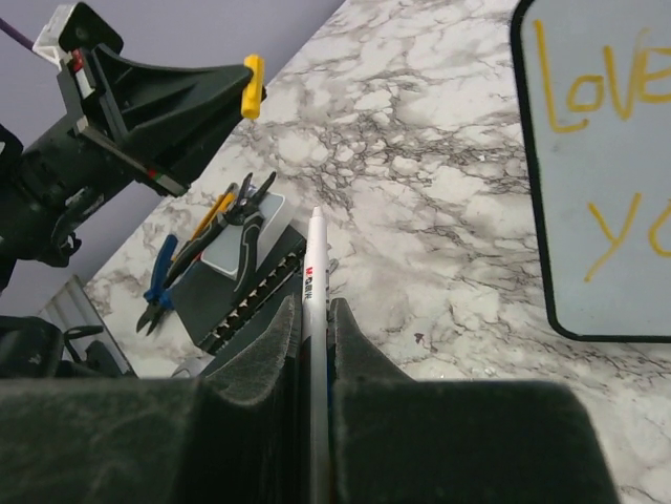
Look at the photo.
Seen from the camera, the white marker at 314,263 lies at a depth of 16 centimeters.
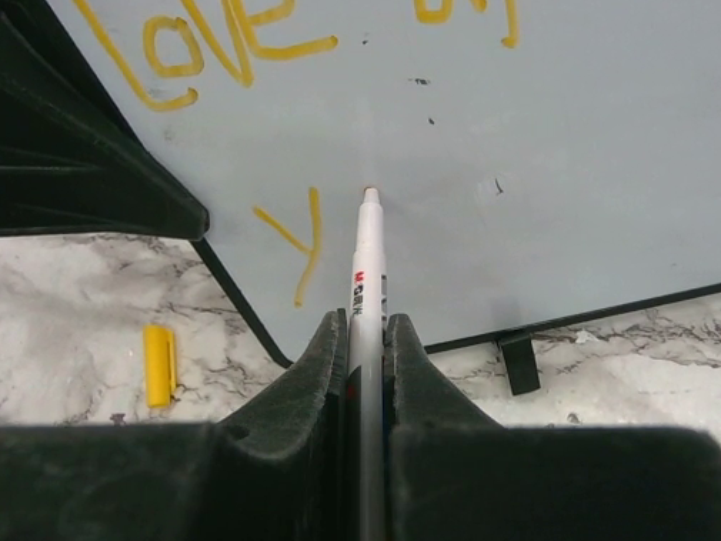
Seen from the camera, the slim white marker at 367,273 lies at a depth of 16 centimeters.
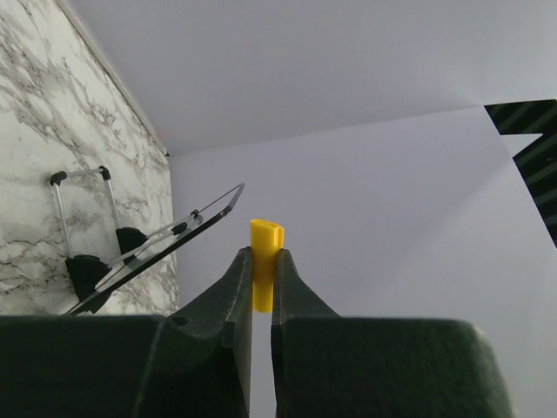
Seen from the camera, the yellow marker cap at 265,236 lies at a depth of 14 centimeters.
